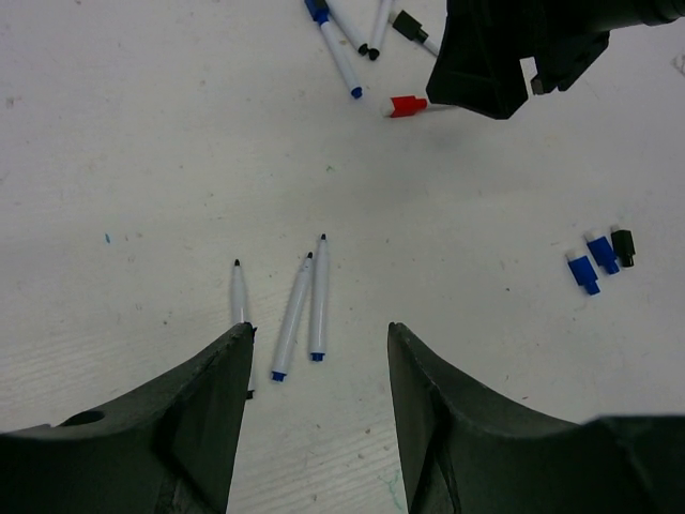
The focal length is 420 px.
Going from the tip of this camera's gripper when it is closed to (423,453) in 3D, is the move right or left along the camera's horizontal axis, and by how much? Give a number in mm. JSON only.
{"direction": "right", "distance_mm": 24}

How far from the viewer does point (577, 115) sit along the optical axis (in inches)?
16.60

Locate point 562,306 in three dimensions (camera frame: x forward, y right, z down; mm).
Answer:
(345, 178, 39)

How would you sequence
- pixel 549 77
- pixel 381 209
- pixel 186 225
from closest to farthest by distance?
1. pixel 549 77
2. pixel 186 225
3. pixel 381 209

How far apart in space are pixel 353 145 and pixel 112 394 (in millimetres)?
236

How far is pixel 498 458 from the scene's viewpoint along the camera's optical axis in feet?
0.16

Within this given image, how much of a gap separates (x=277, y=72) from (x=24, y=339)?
250mm

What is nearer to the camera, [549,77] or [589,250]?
[549,77]

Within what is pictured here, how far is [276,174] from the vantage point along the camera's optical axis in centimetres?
30.3

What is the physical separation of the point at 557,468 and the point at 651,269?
43.6 cm

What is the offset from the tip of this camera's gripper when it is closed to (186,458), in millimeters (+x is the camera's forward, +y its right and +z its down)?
(-70, -22, 13)

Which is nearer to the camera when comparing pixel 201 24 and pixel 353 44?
pixel 201 24

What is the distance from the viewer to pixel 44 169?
0.26 m

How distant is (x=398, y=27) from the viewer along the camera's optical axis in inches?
14.78

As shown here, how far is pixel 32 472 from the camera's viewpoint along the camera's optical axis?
1.71 inches

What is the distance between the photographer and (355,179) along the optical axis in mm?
321

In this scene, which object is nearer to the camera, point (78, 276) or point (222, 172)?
point (78, 276)

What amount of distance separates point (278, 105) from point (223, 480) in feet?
0.91

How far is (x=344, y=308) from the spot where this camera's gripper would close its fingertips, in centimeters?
14.1

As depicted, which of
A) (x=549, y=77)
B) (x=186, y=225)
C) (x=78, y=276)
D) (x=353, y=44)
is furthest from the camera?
(x=353, y=44)

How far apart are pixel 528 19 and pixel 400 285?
0.18m

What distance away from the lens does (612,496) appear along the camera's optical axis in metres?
0.03

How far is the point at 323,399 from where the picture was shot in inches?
10.51

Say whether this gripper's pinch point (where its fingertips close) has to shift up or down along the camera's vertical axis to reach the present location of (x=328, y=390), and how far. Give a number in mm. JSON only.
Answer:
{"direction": "down", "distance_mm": 60}

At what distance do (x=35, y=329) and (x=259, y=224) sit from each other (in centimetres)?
14.2

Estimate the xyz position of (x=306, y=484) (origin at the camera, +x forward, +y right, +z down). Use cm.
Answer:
(25.0, -2.6, 13.5)

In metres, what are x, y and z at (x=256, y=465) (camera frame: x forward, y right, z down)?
(0.245, -0.055, 0.121)
